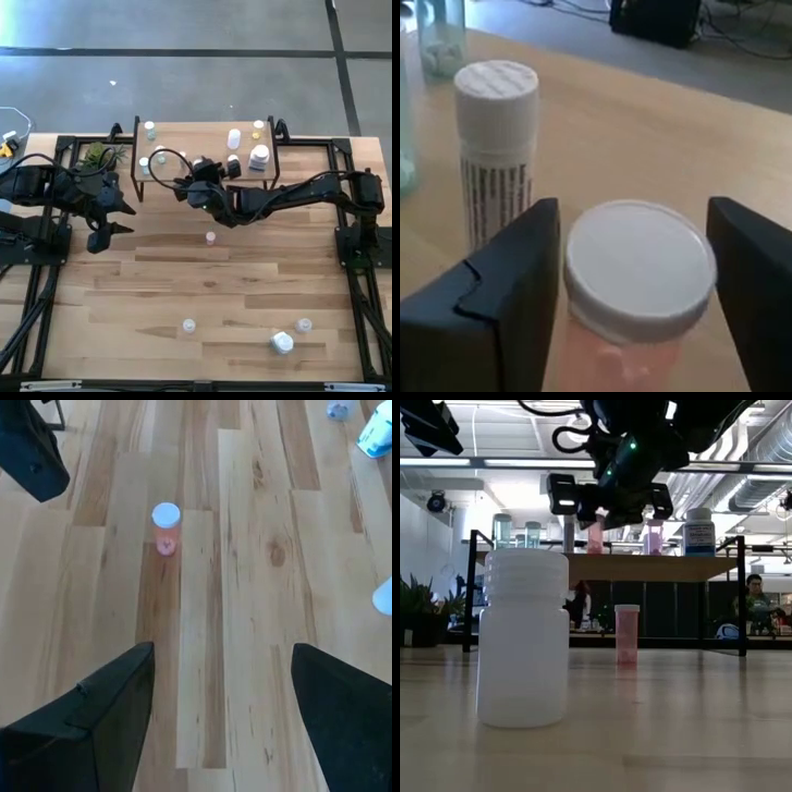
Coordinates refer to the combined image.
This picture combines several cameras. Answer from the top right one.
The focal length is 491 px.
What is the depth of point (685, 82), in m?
2.36
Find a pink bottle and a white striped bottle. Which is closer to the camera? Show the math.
Pink bottle: pixel (631, 291), depth ~ 7.8 cm
White striped bottle: pixel (497, 148), depth ~ 10.8 cm
Comparison: 7.8 < 10.8
Closer: pink bottle
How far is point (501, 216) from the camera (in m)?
0.12
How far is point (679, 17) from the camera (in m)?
2.55
